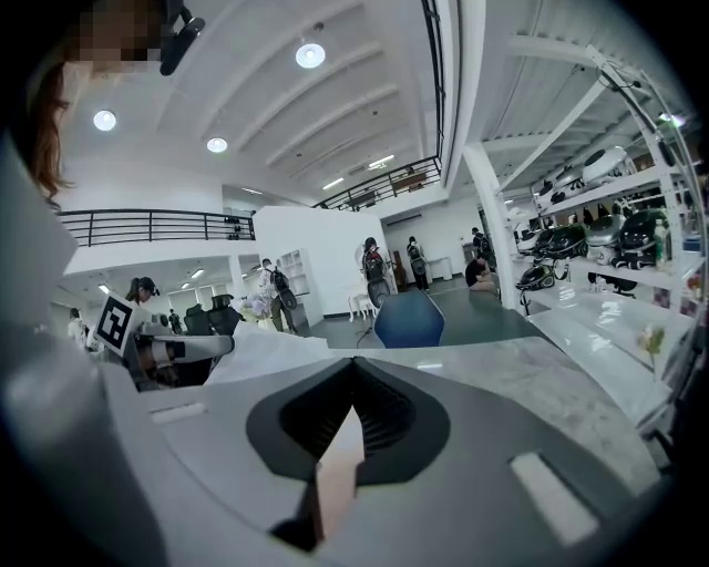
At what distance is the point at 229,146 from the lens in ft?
13.01

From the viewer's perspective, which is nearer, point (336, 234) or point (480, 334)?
point (480, 334)

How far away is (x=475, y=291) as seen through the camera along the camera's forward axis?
122.98 inches

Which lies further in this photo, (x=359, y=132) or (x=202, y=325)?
(x=359, y=132)

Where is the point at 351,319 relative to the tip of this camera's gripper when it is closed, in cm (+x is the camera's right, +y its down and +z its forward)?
(-7.5, 83.8, 330.4)

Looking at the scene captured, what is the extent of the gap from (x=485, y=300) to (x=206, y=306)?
8.38m

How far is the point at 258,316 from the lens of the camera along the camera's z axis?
54.9 cm

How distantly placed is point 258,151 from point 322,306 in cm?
604.1

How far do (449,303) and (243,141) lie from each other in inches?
297.60

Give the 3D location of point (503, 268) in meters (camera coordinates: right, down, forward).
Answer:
(1.944, -0.106, 1.782)

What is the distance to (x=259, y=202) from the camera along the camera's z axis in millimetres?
6193

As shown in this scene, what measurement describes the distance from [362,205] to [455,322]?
443.9cm

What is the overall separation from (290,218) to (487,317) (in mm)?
4726

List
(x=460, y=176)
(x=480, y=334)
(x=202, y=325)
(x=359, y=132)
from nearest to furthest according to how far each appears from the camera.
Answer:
(x=480, y=334) < (x=202, y=325) < (x=460, y=176) < (x=359, y=132)

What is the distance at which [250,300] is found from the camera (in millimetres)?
527

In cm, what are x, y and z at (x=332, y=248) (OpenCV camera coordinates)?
(-53.3, -65.8, 386.3)

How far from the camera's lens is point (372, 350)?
60.2cm

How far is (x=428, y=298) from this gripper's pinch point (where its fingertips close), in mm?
1046

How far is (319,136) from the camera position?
16.392 feet

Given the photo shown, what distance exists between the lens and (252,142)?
13.955 ft

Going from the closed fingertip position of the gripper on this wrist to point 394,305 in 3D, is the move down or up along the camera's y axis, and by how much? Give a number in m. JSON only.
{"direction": "down", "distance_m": 0.140}

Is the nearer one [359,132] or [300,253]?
[300,253]

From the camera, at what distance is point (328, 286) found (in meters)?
4.04

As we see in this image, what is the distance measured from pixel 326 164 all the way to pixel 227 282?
6442 mm

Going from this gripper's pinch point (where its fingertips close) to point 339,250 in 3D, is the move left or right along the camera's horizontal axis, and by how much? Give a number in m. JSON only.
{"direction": "left", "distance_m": 0.364}

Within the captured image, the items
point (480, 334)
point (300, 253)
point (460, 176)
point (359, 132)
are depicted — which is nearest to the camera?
point (480, 334)

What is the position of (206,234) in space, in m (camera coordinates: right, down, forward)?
(-4.192, -1.194, 3.719)
